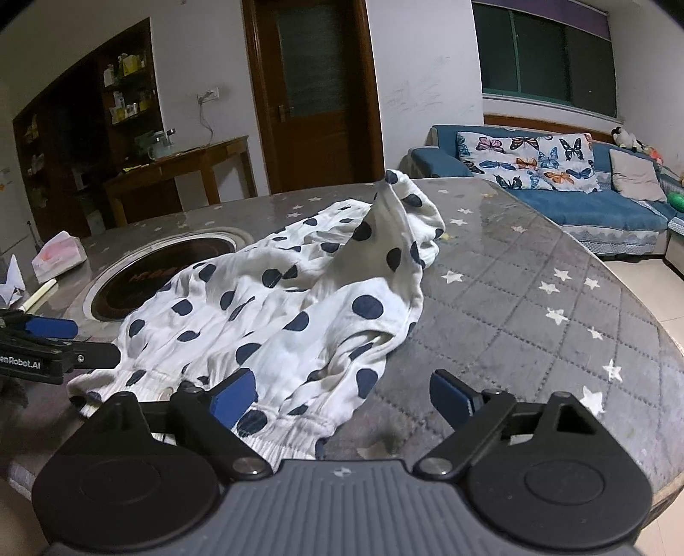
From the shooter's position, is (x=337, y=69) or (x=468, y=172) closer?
(x=468, y=172)

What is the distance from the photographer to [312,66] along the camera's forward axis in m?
1.945

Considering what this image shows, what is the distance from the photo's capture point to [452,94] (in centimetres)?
180.0

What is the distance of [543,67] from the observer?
6.559 feet

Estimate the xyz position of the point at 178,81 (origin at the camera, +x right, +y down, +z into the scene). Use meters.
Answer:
(-1.258, -1.652, 1.784)

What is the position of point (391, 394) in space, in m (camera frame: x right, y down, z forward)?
(0.031, 0.062, 0.190)

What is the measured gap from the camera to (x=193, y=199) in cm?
232.7

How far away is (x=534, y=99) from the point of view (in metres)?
2.167

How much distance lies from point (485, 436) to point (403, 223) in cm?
18.5

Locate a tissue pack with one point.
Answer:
(58, 255)

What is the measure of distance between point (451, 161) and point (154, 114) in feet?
7.488

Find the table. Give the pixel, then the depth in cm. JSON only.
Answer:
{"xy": [535, 308], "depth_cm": 23.9}

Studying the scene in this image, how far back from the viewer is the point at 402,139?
201.9 centimetres

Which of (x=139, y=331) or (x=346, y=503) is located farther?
(x=139, y=331)

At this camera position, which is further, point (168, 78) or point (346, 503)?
point (168, 78)

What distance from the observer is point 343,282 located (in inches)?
10.46

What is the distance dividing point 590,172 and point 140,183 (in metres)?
3.018

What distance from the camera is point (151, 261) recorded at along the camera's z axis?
454mm

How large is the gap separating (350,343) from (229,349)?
81 mm

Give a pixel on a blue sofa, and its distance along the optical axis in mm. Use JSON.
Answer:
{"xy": [577, 201], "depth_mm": 1469}
